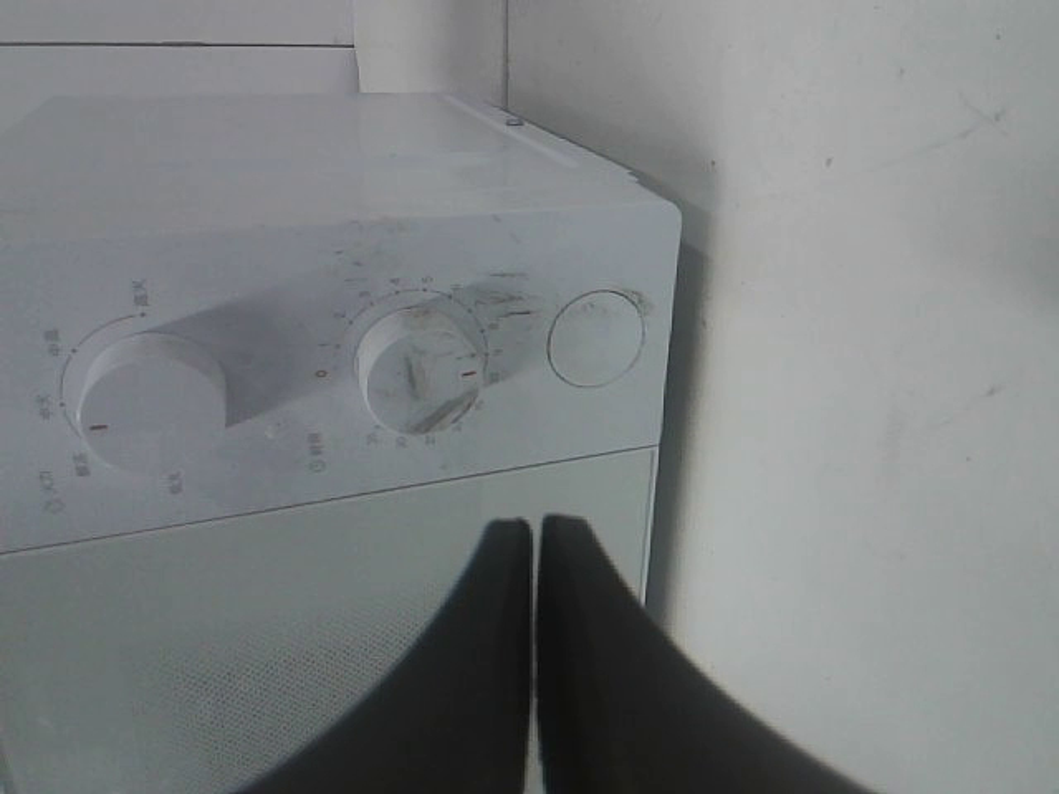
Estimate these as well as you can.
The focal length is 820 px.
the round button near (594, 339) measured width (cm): 3
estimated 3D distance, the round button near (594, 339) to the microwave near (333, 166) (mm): 118
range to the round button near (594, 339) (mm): 280
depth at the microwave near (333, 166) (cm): 31
